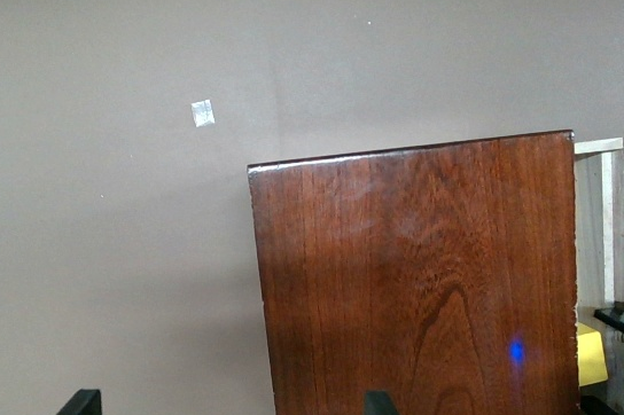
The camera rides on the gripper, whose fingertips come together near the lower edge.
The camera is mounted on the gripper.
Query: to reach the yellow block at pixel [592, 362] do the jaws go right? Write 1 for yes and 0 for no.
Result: 1
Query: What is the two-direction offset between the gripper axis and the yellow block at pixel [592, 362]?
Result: Right by 31.7 cm, down by 7.9 cm.
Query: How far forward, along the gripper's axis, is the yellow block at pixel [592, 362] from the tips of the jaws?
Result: Around 23.8 cm.
